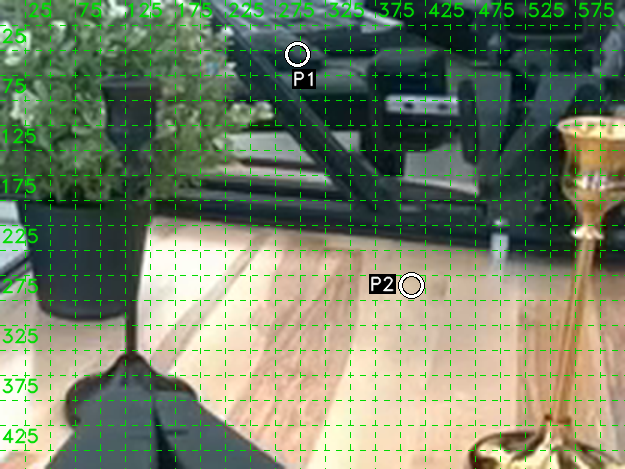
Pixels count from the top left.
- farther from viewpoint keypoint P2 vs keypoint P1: keypoint P1
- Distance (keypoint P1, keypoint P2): 459mm
